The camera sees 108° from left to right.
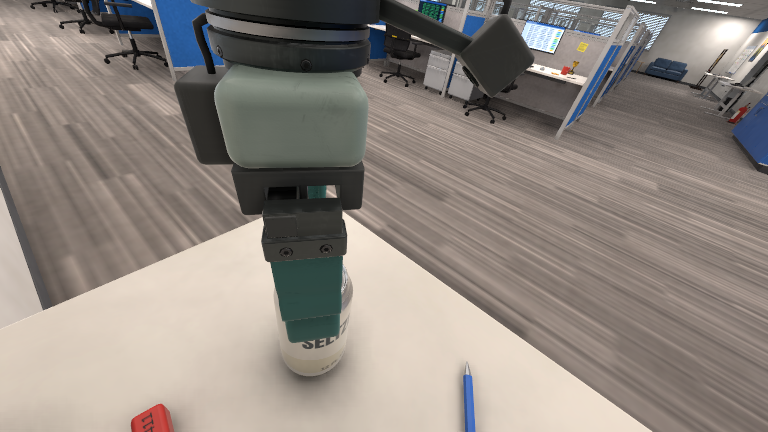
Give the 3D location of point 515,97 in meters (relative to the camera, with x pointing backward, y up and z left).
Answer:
(-4.656, 1.946, -2.159)

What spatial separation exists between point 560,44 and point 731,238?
309.5 centimetres

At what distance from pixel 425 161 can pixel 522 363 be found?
252.8cm

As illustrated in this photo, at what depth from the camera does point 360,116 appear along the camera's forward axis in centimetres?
9.8

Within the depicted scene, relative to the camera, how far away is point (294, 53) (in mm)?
95

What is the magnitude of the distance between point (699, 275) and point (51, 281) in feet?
12.385

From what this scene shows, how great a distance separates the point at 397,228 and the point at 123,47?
516.4cm

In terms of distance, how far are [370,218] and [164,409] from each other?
171.1 centimetres

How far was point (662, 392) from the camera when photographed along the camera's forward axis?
1284mm

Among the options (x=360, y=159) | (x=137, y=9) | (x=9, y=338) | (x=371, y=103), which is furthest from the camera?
(x=137, y=9)

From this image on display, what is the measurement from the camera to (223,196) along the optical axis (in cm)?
187.7

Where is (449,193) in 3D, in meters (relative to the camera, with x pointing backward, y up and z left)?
(-2.352, 0.187, -0.543)

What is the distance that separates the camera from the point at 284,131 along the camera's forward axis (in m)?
0.095

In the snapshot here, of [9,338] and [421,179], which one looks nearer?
[9,338]

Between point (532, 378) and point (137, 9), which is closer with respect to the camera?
point (532, 378)

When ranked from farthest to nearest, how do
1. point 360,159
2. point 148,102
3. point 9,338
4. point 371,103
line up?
point 371,103, point 148,102, point 9,338, point 360,159

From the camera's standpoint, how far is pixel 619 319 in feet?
5.180

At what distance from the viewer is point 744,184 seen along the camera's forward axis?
366.1 centimetres

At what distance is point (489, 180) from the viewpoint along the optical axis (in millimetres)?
2645

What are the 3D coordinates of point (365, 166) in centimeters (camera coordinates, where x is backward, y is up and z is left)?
(-248.9, 43.4, 16.2)

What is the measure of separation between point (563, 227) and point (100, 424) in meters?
2.574

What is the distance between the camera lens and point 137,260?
139.7cm
